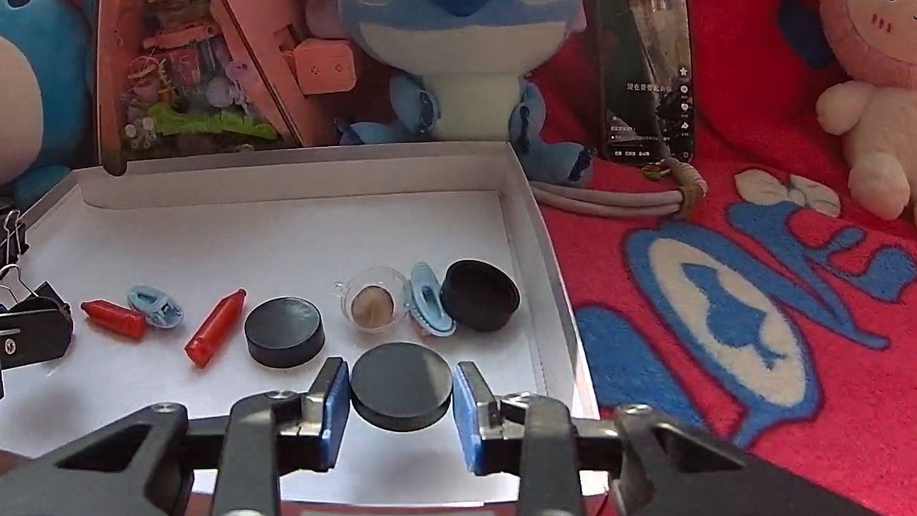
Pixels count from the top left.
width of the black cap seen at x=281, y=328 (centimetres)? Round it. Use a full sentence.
The black cap seen at x=281, y=328 is roughly 3 cm across.
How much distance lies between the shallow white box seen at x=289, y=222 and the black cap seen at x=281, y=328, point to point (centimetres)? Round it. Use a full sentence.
As the crow flies, the shallow white box seen at x=289, y=222 to the black cap seen at x=281, y=328 is 10 cm.
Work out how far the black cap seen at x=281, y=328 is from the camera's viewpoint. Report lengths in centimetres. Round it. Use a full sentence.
Measured from the camera, the black cap seen at x=281, y=328 is 22 cm away.
